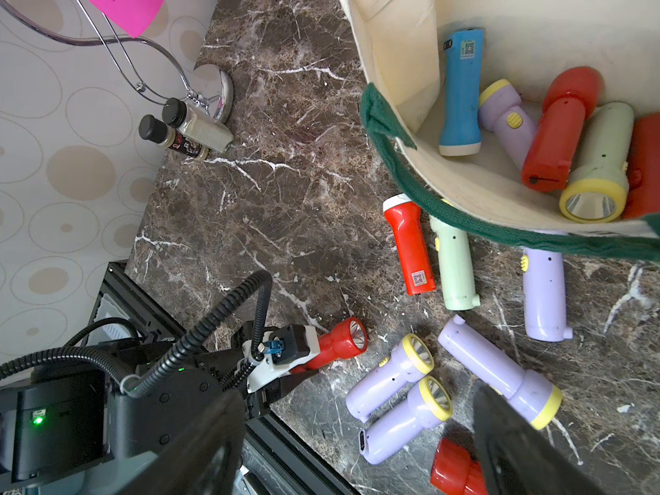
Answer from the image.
Sliding the lilac flashlight at pixel (533, 397) over to the blue flashlight at pixel (459, 141) would move it in the image in this vertical direction: up.
For the blue flashlight at pixel (459, 141) to get to the bagged pale green flashlight at pixel (597, 189), it must be dragged across the image to the right.
Toward the bagged pale green flashlight at pixel (597, 189), the lilac flashlight at pixel (533, 397) must move in the image in this vertical direction: up.
From the lilac flashlight at pixel (533, 397), the jaws are off to the left as seen in the photo.
